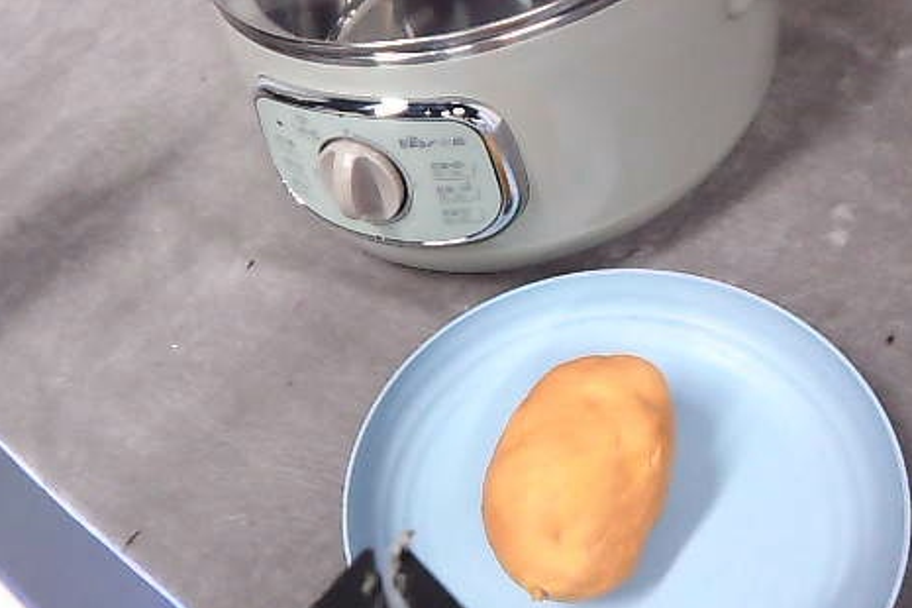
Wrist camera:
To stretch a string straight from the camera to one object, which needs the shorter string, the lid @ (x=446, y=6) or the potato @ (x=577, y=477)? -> the potato
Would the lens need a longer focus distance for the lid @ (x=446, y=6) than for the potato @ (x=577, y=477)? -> yes
